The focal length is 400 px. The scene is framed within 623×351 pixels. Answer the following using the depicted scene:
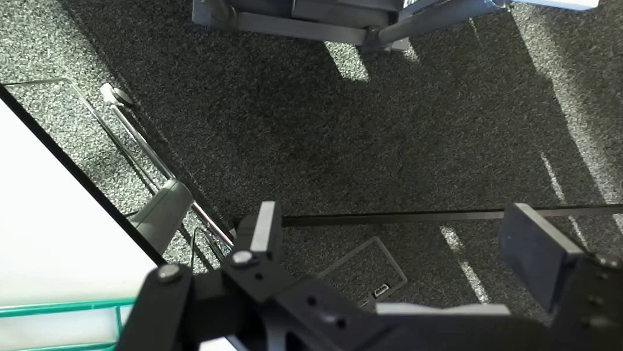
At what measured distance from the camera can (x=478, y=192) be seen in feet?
4.563

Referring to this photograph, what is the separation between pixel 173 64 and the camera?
3.845 ft

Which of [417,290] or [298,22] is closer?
[298,22]

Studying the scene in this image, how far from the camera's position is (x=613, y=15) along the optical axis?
4.344 feet

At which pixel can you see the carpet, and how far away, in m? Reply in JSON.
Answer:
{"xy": [409, 143], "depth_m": 1.321}

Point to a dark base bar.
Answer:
[386, 218]

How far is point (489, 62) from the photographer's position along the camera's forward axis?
4.265 ft

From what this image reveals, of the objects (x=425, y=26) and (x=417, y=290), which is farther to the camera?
(x=417, y=290)

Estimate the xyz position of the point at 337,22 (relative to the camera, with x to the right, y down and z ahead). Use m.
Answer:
(0.074, -0.439, 1.147)

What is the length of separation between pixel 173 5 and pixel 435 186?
3.251 feet

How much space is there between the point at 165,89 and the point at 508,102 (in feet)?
3.584

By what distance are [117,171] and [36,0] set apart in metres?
0.512

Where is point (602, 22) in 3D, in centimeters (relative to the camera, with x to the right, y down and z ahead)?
(95.6, -50.4, 132.4)

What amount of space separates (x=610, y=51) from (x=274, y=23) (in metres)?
1.127

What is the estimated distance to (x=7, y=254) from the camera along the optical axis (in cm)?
48.7

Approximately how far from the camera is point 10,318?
502 mm

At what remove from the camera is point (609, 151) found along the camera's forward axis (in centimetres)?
142.5

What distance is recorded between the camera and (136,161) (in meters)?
1.209

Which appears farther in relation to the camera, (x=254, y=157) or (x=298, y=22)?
(x=254, y=157)
